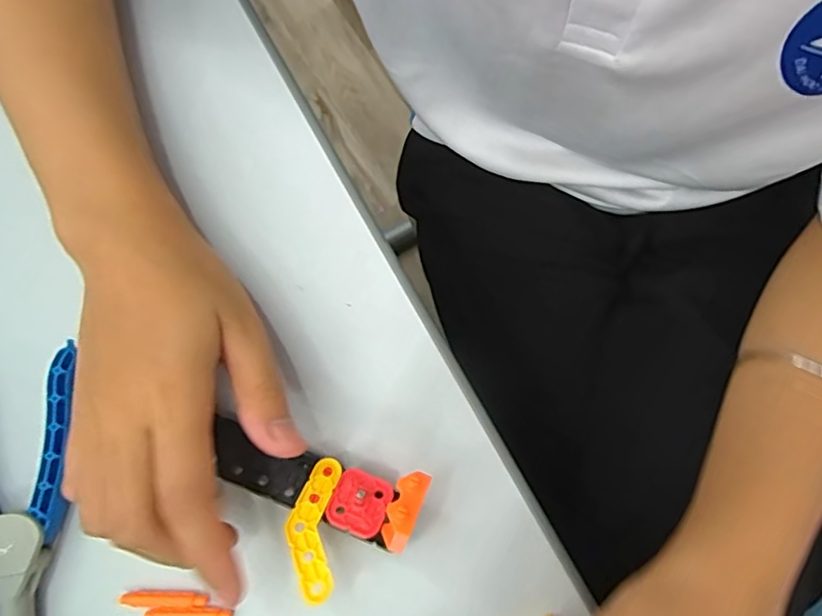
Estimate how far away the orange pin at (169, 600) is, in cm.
25.4
